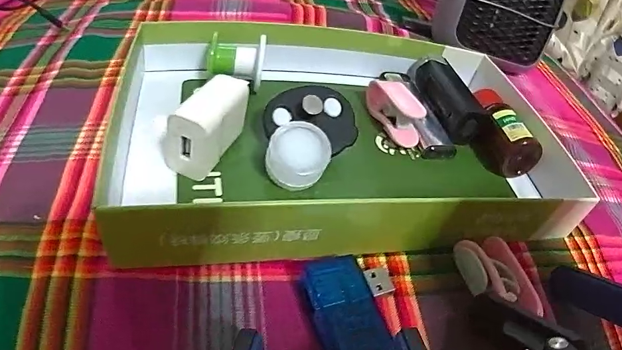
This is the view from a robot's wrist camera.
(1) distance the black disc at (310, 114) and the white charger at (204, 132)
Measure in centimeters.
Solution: 5.5 cm.
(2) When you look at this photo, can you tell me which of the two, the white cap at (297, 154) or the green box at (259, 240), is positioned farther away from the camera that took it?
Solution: The white cap.
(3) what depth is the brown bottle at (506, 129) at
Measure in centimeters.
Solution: 21.6 cm.
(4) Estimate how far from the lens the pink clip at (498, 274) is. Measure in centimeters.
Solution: 16.5 cm.
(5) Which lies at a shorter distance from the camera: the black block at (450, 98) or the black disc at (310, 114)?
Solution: The black disc.
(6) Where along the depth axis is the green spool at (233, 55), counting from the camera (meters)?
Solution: 0.204 m.
